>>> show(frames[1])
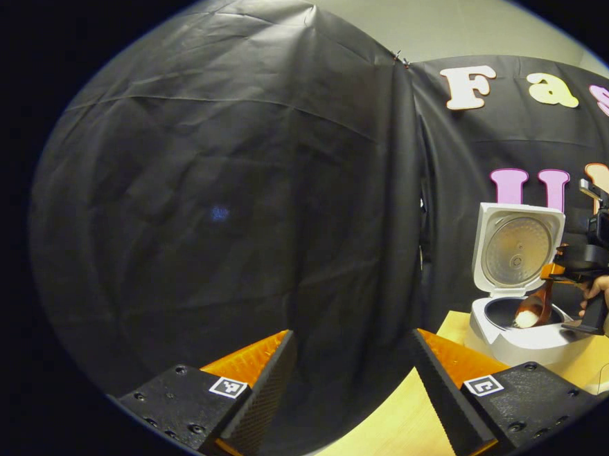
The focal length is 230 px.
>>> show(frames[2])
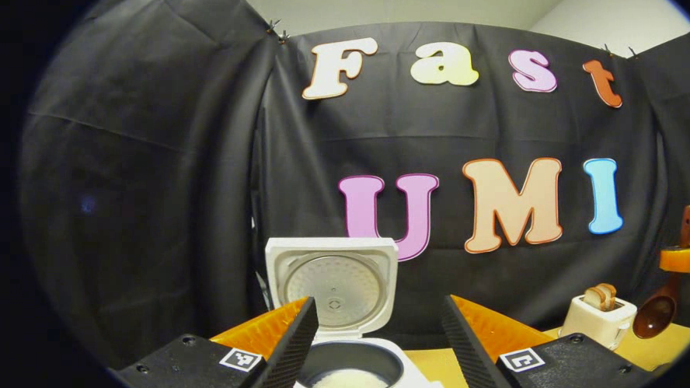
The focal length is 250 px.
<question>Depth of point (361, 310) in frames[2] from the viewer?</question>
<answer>44.1 cm.</answer>
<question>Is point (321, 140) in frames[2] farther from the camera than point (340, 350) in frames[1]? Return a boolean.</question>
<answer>True</answer>
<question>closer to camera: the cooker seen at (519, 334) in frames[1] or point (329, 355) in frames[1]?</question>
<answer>The cooker seen at (519, 334) in frames[1].</answer>
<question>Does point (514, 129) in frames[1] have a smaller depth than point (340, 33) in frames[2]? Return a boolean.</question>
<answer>True</answer>
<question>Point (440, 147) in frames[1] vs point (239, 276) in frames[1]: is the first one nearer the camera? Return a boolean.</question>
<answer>False</answer>
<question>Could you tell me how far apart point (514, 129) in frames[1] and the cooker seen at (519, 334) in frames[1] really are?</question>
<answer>81.7 cm.</answer>
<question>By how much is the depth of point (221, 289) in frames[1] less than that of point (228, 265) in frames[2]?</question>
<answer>33.2 cm.</answer>
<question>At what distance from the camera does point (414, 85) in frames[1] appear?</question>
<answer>76.1 cm.</answer>
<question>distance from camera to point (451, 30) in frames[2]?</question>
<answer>69.6 cm.</answer>
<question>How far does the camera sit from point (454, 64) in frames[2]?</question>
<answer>67.4 cm.</answer>
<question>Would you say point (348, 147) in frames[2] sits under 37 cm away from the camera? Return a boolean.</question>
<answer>False</answer>
